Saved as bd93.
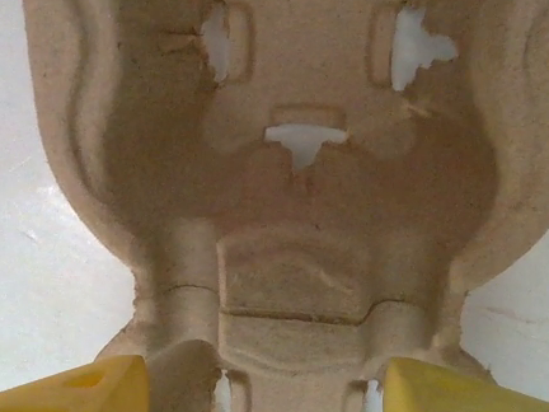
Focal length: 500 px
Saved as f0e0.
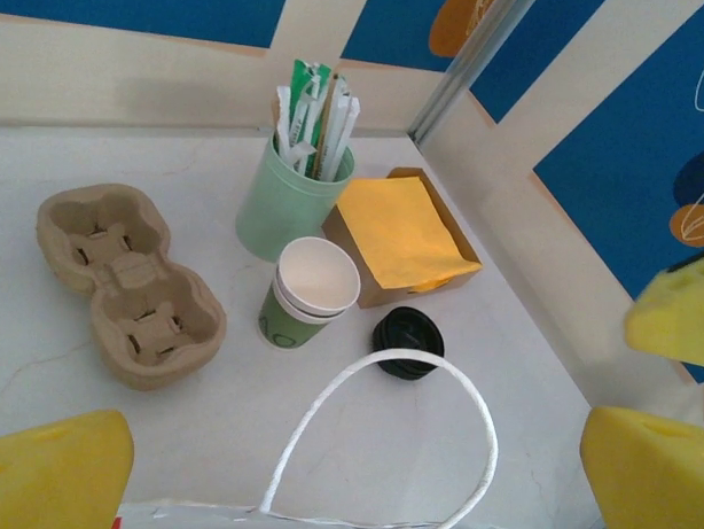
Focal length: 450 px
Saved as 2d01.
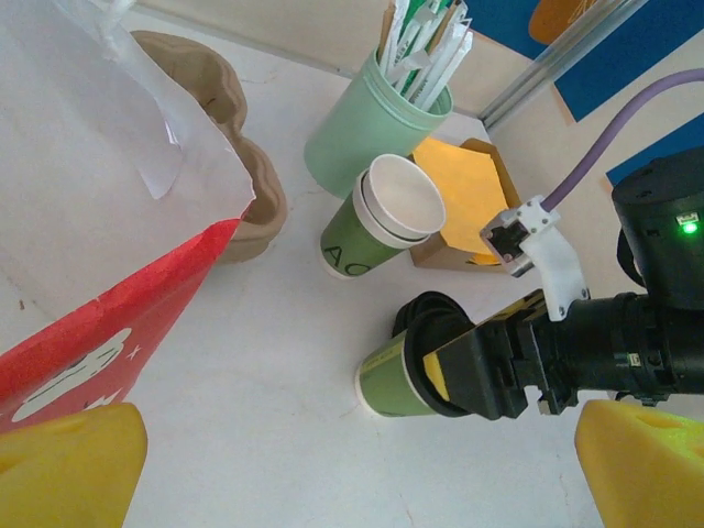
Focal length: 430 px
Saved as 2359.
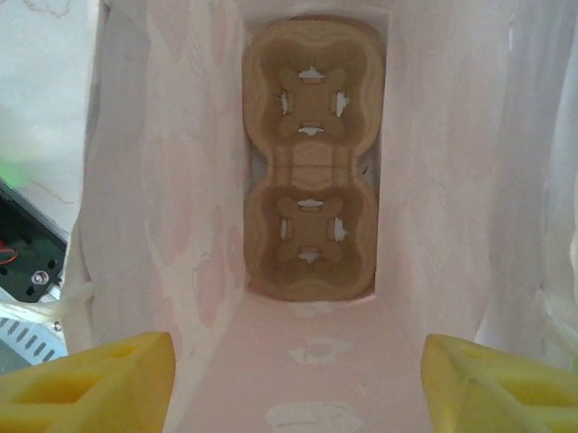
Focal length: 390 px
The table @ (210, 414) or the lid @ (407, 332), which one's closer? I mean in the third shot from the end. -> Of the lid @ (407, 332) and the table @ (210, 414), the lower depth value goes to the table.
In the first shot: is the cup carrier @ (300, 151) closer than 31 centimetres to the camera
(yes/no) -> Yes.
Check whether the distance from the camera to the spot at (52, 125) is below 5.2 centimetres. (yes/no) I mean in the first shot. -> No.
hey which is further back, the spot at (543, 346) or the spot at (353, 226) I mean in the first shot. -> Between the spot at (353, 226) and the spot at (543, 346), the one that lies farther from the camera is the spot at (543, 346).
